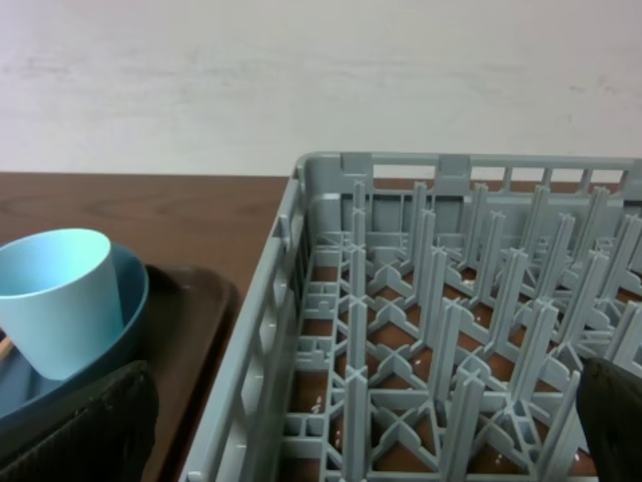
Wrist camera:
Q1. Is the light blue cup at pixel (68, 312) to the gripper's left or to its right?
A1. left

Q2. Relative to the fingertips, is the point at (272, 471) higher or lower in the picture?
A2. lower

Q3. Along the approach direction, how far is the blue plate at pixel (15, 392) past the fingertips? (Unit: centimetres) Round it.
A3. 14

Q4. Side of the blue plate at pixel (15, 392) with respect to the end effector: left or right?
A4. left

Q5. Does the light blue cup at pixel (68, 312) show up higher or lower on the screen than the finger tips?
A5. higher

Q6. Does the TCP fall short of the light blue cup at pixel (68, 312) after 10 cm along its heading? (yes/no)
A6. yes

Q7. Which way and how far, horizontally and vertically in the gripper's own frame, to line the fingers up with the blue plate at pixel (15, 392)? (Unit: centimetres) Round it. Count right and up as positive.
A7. [-23, -14]

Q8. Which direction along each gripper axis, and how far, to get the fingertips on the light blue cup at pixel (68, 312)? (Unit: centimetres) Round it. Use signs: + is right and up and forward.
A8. [-18, -8, 15]

